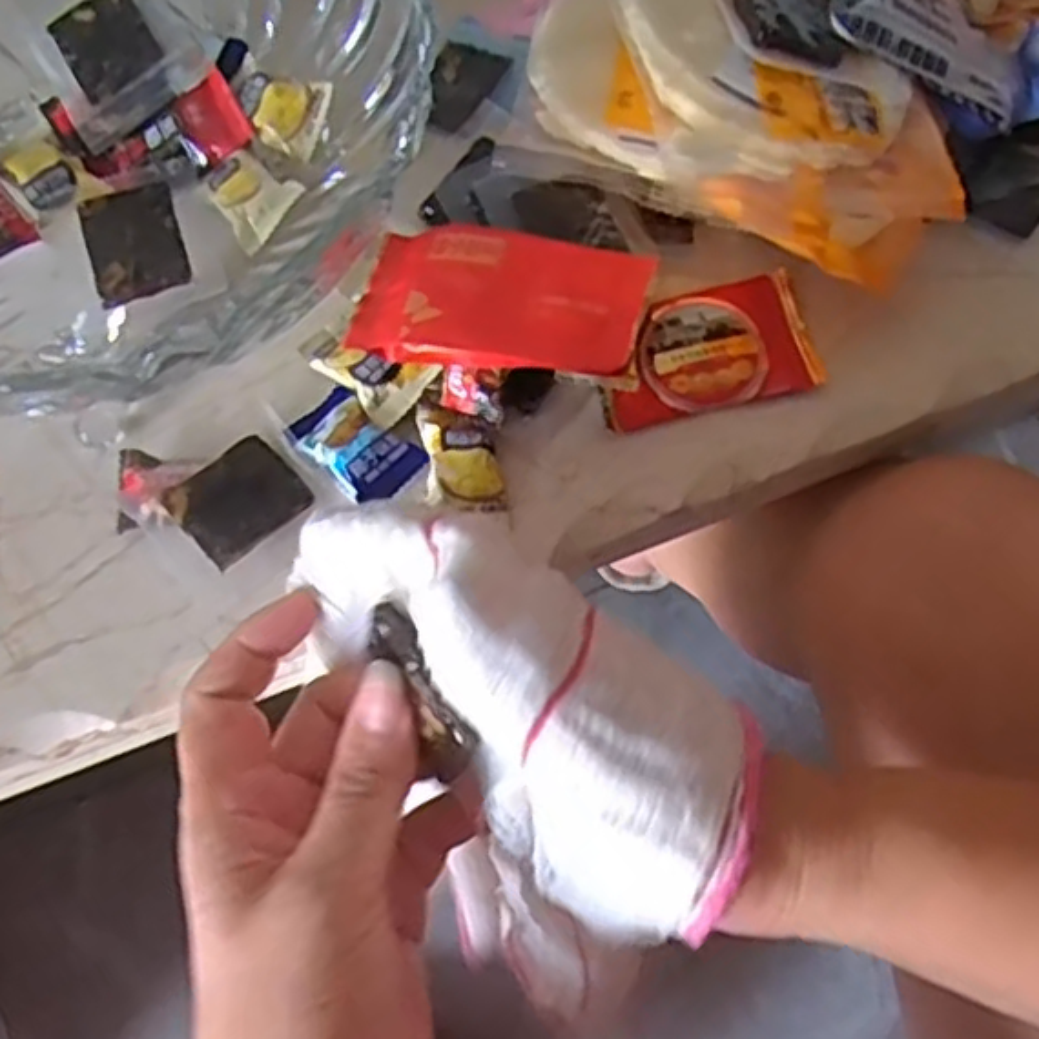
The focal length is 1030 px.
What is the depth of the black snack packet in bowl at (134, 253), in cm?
35.8
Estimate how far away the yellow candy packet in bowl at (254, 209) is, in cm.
36.7
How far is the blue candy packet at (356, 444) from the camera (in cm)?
35.8
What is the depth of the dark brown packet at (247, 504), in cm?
35.2
